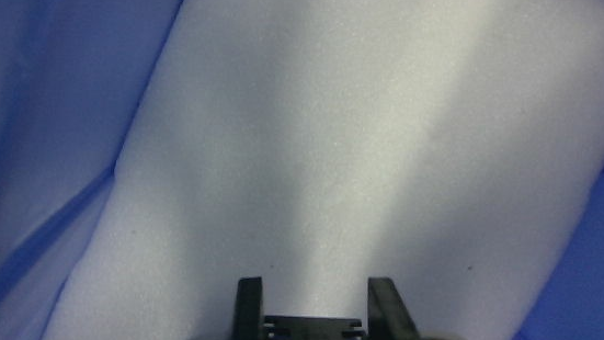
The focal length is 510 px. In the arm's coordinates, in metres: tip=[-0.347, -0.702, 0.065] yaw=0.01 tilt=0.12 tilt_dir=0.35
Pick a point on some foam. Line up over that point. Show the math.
Foam: at (386, 92)
Where the gripper would land: (314, 308)
Error right in the image ≈ 0.034 m
Error up in the image ≈ 0.068 m
Image right, in the arm's axes = (cos(yaw), sin(yaw)) = (cos(0.01), sin(0.01)) = (1.000, 0.010)
Image up, in the arm's axes = (-sin(yaw), cos(yaw)) = (-0.010, 1.000)
Move = error right * image right + error up * image up = 0.034 * (1.000, 0.010) + 0.068 * (-0.010, 1.000) = (0.033, 0.068) m
Target = tip + move = (-0.347, -0.702) + (0.033, 0.068) = (-0.314, -0.634) m
Distance to move = sqrt(0.033^2 + 0.068^2) = 0.076 m
Already lined up (within 0.02 m)? 0.076 >= 0.02, so no
